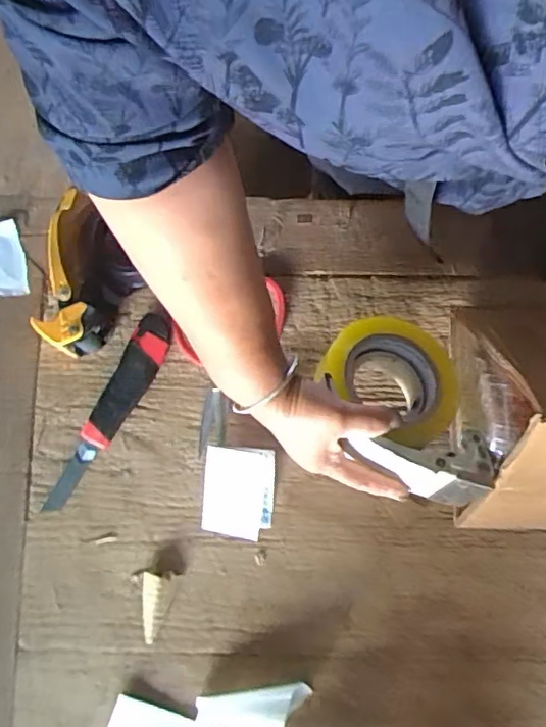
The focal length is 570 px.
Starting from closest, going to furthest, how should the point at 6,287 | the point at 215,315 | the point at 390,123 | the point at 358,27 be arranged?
the point at 358,27 → the point at 390,123 → the point at 215,315 → the point at 6,287

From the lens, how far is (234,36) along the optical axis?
213 millimetres

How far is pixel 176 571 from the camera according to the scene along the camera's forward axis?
534 mm

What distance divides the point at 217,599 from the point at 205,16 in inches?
18.68

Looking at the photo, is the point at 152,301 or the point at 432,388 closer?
the point at 432,388

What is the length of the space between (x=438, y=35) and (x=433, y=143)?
60 mm

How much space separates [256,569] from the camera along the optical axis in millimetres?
541

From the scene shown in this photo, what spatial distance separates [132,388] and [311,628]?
281 mm

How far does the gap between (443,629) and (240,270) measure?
387 mm

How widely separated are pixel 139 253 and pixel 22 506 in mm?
295

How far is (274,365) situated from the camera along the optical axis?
42.8 centimetres

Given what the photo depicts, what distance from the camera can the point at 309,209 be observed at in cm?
61.4

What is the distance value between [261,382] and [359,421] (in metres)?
0.081

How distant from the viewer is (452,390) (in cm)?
48.7

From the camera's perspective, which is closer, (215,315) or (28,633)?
(215,315)

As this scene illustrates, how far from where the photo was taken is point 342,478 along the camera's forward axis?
1.534ft

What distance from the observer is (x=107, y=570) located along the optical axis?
0.535 m

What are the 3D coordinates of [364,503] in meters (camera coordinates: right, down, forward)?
(0.089, 0.136, 0.559)

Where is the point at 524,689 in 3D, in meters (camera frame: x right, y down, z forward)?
(0.230, 0.299, 0.526)

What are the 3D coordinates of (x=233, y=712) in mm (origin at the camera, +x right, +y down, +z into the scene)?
(-35, 303, 502)

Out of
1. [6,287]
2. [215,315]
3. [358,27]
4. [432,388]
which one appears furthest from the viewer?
[6,287]

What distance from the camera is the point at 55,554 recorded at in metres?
0.535

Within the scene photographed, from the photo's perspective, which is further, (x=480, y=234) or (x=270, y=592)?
(x=480, y=234)
